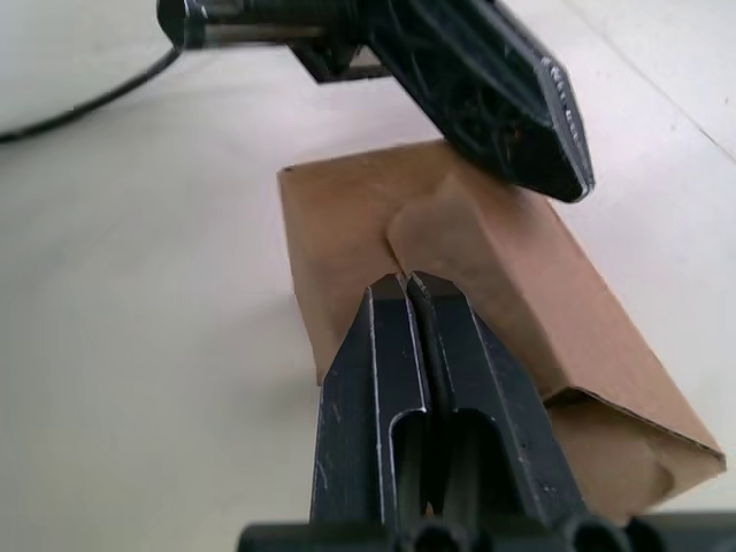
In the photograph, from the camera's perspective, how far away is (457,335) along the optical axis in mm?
72

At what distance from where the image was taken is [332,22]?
117 mm

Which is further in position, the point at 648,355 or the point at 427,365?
the point at 648,355

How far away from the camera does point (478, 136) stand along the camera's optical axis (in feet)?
0.37

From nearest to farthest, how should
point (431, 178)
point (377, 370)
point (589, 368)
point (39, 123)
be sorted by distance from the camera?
1. point (377, 370)
2. point (589, 368)
3. point (431, 178)
4. point (39, 123)

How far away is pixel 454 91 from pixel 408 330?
0.07 meters

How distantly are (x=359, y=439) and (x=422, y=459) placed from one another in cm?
1.1

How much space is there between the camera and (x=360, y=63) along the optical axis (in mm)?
134

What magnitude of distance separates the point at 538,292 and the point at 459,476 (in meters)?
0.05

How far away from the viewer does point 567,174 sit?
105 mm

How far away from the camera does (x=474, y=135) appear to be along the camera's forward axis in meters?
0.11

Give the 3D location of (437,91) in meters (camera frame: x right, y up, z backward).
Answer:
(0.018, 0.046, -0.113)

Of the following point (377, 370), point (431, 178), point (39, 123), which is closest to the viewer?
point (377, 370)

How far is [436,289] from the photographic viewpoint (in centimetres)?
9.1

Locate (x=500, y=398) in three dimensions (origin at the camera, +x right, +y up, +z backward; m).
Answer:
(0.018, -0.017, -0.062)

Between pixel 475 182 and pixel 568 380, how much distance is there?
0.184 feet

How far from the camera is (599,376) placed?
0.294ft

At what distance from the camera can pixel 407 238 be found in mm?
113

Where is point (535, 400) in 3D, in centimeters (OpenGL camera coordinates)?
(2.4, -1.8, -6.4)

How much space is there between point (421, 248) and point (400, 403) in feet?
0.18

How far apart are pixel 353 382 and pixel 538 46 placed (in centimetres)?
9.2

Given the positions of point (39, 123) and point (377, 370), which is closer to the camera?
point (377, 370)

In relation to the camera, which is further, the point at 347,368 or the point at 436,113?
the point at 436,113
